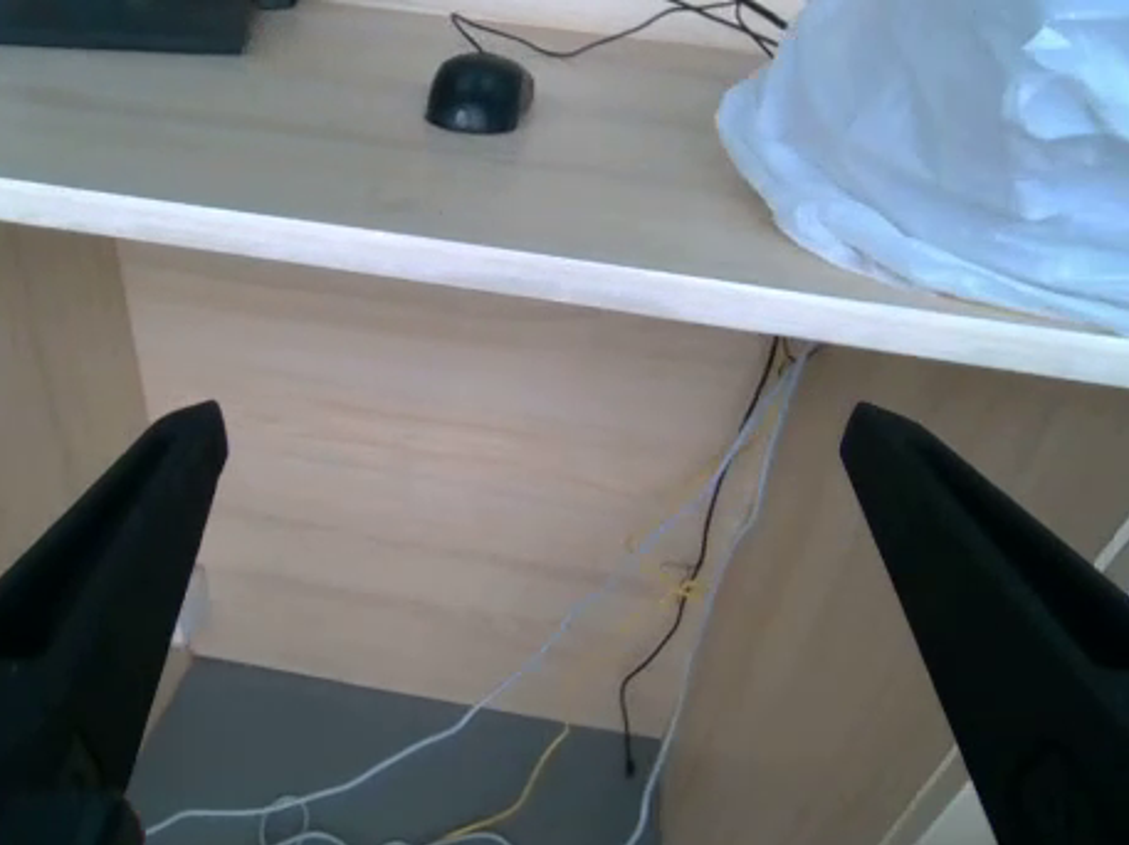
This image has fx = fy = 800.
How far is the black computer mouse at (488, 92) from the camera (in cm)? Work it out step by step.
Actual size ≈ 5.6 cm
Edges: (431, 92), (532, 92)
Apparent size = 532 - 431 = 101 px
Depth = focal length × actual size / apparent size = 800 × 5.6 / 101 = 44.4 cm
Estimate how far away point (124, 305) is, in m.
0.87
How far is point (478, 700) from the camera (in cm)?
119.4
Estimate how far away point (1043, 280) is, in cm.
27.9
